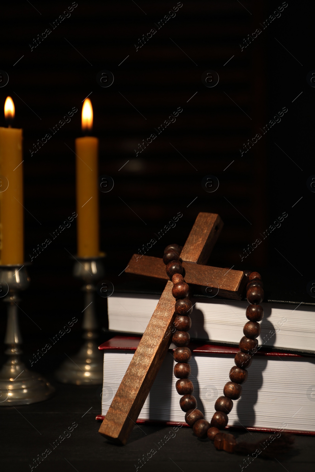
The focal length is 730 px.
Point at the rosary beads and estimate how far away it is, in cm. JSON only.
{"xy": [185, 353], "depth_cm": 53.9}
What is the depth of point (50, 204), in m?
0.855
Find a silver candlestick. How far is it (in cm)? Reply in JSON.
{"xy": [89, 349], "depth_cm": 68.7}
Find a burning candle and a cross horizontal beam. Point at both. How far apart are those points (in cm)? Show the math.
Burning candle: pixel (87, 187), depth ≈ 67.3 cm
Cross horizontal beam: pixel (192, 275), depth ≈ 56.8 cm
Offset across the image ≈ 11.9 cm
Depth offset = 67.3 − 56.8 = 10.5 cm
Total distance = √(offset across the image² + depth offset²) = √(11.9² + 10.5²) = 15.9 cm
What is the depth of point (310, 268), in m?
0.790
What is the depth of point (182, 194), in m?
0.842
